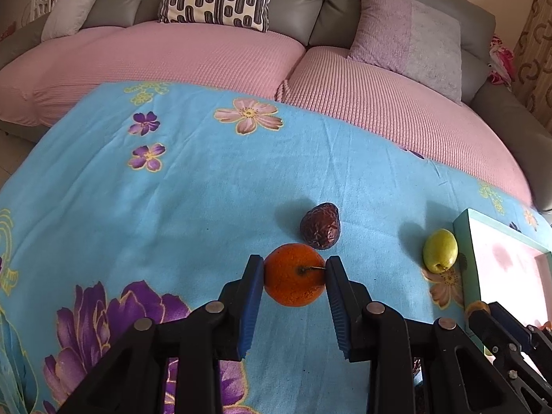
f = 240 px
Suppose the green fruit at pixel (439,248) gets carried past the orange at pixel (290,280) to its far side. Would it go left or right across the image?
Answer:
Left.
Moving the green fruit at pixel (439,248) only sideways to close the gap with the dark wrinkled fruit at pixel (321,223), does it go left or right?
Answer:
Left.
